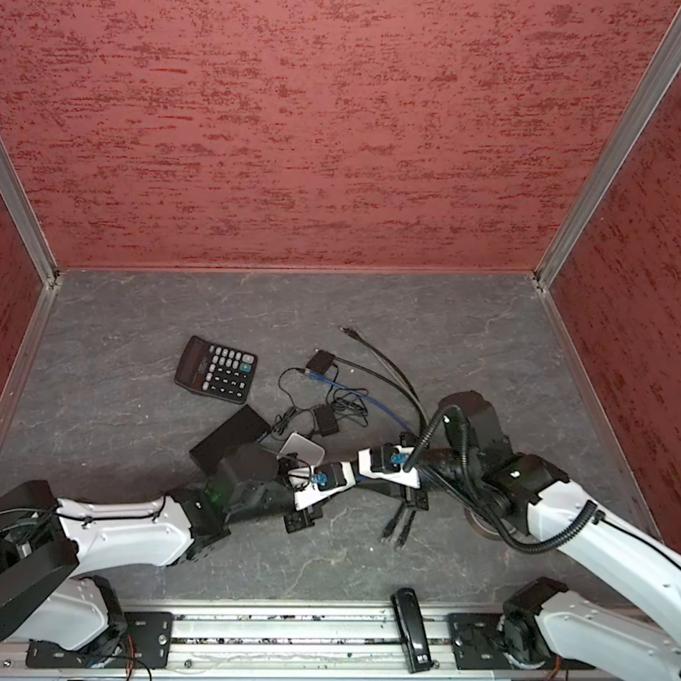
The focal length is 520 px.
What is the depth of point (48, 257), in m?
1.228
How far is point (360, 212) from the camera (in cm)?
114.1
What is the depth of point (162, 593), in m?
0.800
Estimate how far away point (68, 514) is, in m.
0.485
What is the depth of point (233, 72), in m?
0.902
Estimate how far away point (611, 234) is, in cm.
105.0
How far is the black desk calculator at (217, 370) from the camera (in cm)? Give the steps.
Real size: about 15.4 cm
Edge pixels: (180, 358), (254, 381)
Size in the image = sqrt((254 - 180)^2 + (381 - 358)^2) = 77 px
Distance = focal length * real size / size in the image = 520 * 15.4 / 77 = 104.0 cm
